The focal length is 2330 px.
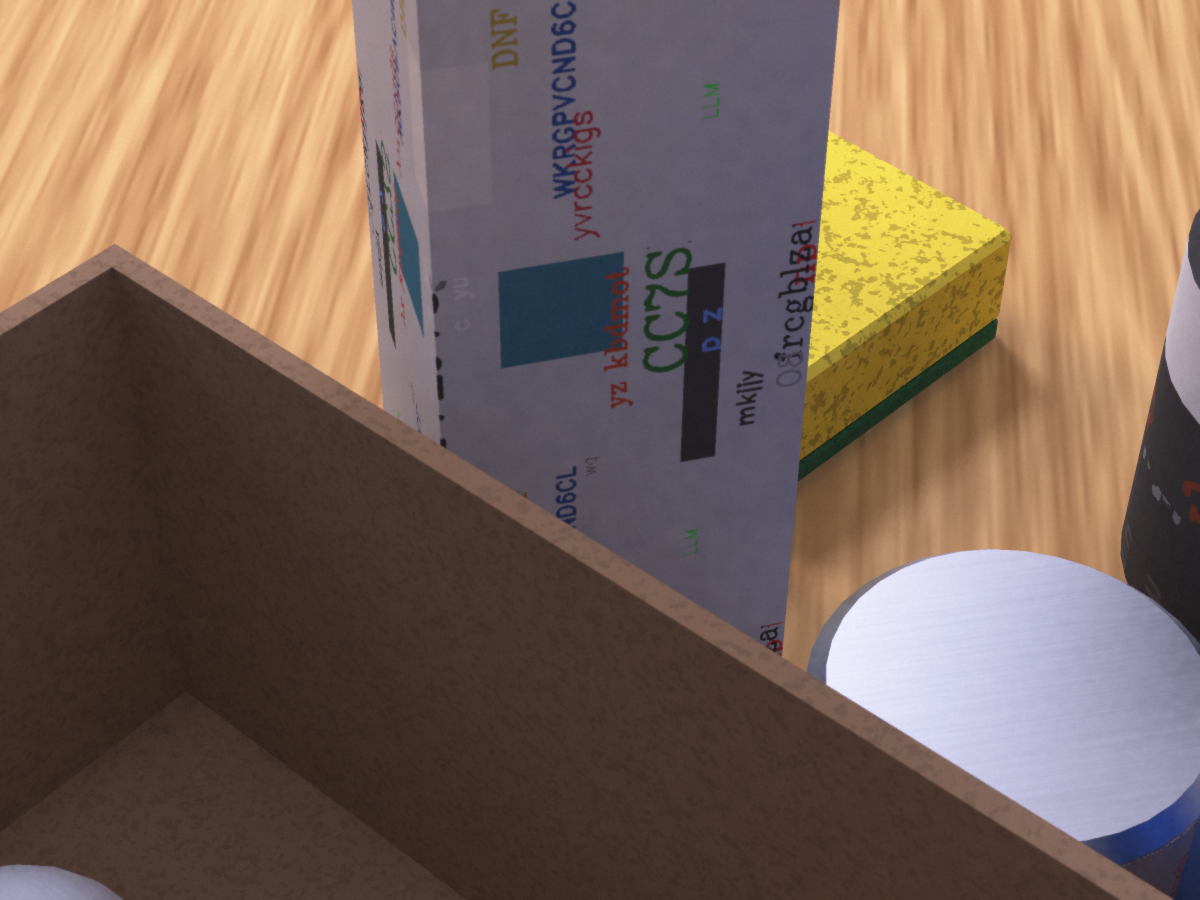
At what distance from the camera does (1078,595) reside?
0.482 m

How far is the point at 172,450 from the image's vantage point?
1.466ft

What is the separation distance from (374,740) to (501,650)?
63 millimetres

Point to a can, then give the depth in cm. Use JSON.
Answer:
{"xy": [1036, 692], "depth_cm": 46.3}

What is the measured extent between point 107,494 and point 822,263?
0.634 feet

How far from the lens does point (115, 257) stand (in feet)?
1.398

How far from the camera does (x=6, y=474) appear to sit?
1.404ft

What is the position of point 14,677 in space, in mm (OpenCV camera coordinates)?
(-115, 45, 457)

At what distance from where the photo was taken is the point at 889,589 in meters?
0.483

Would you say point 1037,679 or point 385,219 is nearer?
point 385,219

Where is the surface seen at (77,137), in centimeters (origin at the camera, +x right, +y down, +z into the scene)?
(-14.7, -8.8, 65.8)

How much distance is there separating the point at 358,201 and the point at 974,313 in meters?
0.173

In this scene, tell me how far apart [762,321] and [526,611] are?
0.069 m

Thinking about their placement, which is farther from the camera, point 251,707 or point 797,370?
point 251,707

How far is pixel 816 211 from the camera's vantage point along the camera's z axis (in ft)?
1.310

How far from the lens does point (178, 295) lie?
418mm

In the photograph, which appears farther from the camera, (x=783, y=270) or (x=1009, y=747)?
(x=1009, y=747)

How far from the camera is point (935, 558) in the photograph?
0.490m
